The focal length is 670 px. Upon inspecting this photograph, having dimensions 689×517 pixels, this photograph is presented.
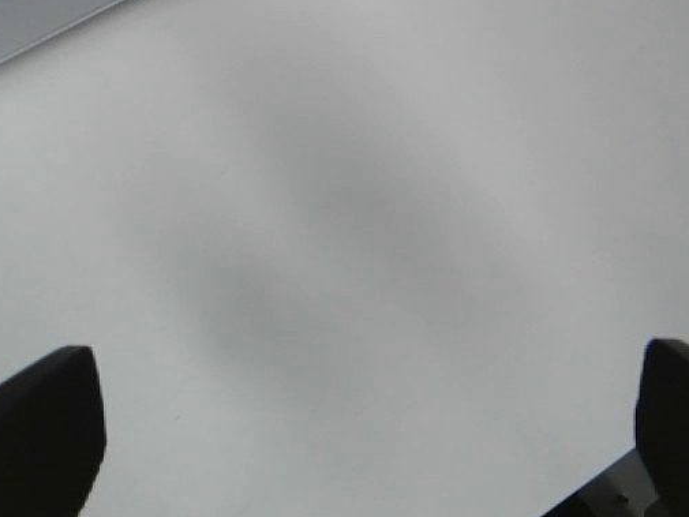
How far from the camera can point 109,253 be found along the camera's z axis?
1.077 ft

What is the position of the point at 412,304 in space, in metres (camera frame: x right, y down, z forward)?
(0.034, 0.023, 0.336)

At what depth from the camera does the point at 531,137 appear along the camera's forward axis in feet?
1.138

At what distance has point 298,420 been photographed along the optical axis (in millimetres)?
327

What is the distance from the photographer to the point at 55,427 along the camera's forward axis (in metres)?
0.107

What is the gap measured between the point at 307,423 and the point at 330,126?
0.480ft

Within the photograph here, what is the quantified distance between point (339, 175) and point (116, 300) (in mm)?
122

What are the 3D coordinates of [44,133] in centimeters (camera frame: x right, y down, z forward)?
(-14.5, -6.1, 33.0)

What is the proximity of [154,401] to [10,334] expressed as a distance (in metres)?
0.073

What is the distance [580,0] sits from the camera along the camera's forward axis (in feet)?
1.159

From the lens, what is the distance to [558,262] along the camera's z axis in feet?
1.124

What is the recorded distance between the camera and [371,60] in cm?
34.4

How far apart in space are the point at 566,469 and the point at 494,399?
49 millimetres

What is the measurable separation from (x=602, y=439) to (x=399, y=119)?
19.0cm

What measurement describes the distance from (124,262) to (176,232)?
0.028 m

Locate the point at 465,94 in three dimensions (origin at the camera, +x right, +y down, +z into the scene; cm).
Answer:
(6.4, -8.6, 34.7)

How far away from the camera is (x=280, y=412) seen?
327 mm

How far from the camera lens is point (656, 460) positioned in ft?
0.379
